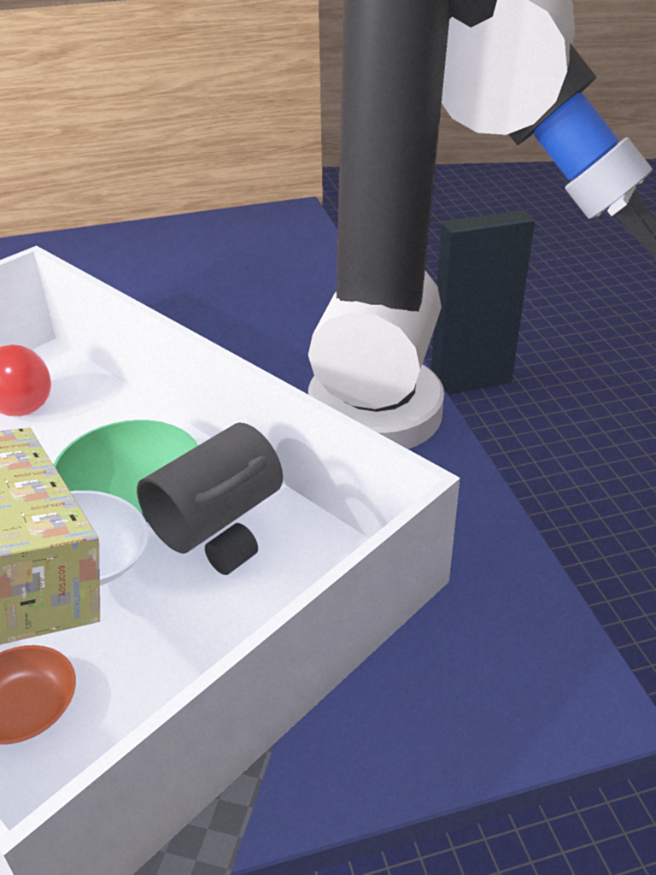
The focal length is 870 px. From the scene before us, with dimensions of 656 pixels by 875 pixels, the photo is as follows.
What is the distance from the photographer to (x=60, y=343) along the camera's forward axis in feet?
3.477

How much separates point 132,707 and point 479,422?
1493 millimetres

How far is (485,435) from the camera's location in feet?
6.586

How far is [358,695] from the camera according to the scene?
0.669m

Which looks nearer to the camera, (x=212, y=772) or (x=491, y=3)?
(x=212, y=772)

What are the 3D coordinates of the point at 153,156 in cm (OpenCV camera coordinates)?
(-25.7, -41.3, 128.4)

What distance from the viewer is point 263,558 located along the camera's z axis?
0.778 metres

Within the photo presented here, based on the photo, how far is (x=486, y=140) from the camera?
3.217m

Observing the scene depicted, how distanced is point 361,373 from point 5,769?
454mm

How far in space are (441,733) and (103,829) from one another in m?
0.250

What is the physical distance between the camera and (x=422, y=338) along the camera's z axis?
2.734 feet

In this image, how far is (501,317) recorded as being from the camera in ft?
6.656

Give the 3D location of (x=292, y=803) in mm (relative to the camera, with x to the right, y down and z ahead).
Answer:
(-24, 253, 603)

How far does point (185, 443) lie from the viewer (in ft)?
2.811

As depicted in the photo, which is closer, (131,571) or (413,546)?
(413,546)

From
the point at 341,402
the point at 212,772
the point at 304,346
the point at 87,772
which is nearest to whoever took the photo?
the point at 87,772

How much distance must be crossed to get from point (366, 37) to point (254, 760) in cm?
54.7

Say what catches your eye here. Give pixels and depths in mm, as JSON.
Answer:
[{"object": "mug", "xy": [208, 488], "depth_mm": 722}]
